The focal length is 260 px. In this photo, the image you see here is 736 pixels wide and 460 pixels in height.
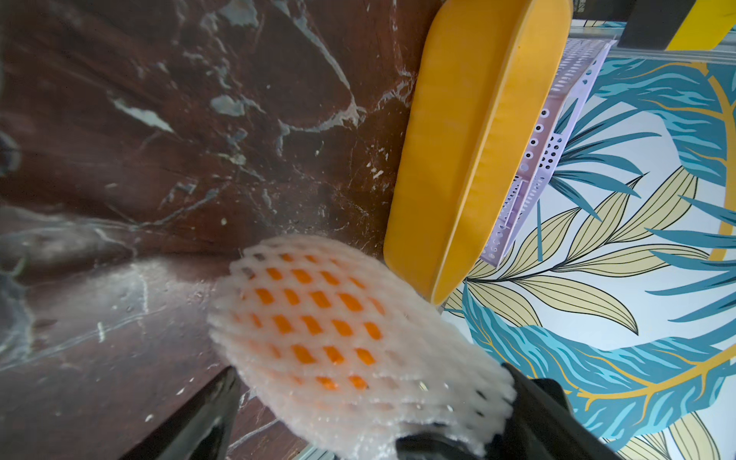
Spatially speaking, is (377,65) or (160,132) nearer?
(160,132)

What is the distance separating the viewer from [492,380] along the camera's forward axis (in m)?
0.08

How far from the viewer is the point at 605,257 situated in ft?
1.76

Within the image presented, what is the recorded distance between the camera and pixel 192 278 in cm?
12.0

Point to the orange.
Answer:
(314, 314)

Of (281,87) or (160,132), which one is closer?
(160,132)

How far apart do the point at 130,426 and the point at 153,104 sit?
0.14 m

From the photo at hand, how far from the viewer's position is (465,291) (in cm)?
69.0

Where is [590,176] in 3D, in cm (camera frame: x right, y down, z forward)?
(48.4, -10.7, 55.8)

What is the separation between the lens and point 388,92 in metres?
0.18

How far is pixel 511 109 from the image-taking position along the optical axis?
0.27m

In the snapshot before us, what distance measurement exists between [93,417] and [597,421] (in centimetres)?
78.5

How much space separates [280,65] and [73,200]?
0.09 metres

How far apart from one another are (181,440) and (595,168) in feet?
2.46

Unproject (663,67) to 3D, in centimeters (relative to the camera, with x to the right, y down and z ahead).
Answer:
(58.3, -29.9, 50.6)

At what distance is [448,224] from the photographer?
0.19m

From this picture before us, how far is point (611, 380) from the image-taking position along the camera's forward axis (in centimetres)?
52.1

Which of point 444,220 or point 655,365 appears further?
point 655,365
